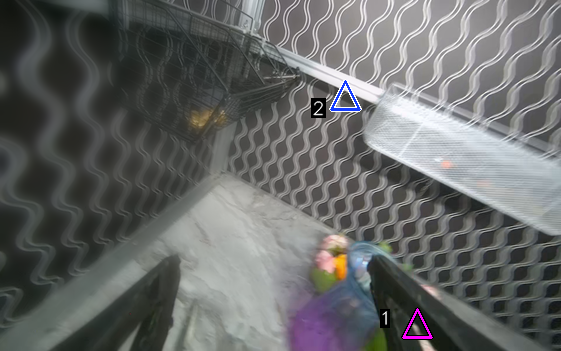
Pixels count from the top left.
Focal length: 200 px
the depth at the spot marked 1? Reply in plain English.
About 0.061 meters from the camera.
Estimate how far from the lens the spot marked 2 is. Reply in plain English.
Its depth is about 0.527 meters.
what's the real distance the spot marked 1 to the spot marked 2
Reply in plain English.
Best guess: 0.534 meters.
